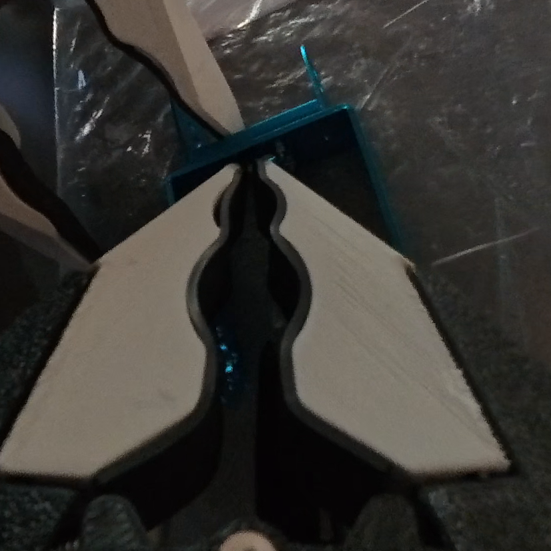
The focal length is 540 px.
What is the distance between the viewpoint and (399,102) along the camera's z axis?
0.157 metres

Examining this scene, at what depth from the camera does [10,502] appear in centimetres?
6.2

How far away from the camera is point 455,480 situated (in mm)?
67

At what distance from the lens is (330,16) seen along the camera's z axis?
168 millimetres

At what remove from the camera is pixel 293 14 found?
0.172m

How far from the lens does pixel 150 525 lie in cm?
7.8

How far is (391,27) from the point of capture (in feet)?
0.529
